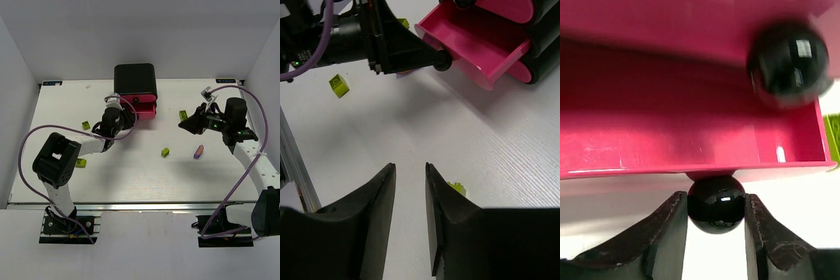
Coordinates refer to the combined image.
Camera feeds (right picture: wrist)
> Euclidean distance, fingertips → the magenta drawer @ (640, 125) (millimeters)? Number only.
56
